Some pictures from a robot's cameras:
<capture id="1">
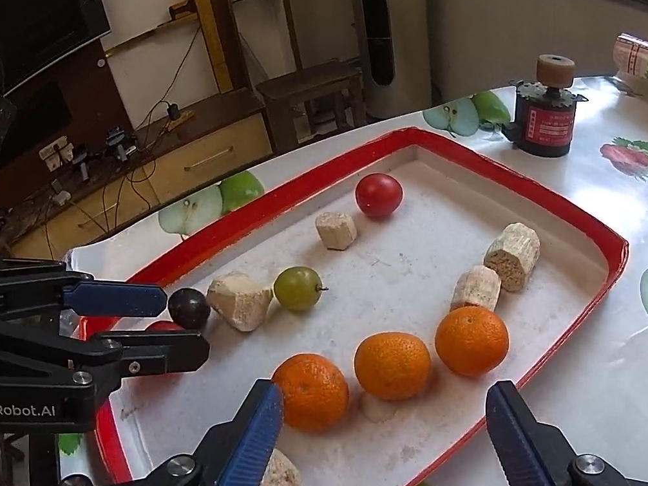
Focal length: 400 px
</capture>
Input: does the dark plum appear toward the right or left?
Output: Left
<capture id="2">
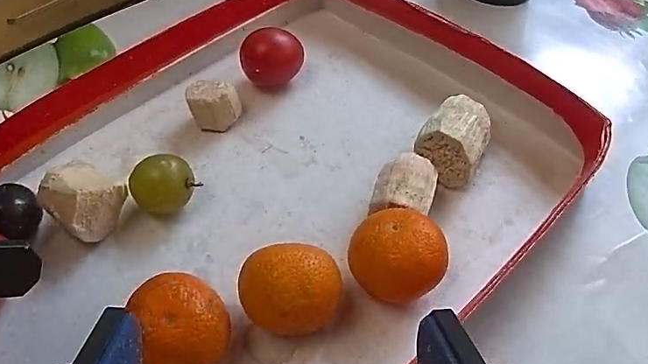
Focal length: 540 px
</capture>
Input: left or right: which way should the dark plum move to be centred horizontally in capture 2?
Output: Right
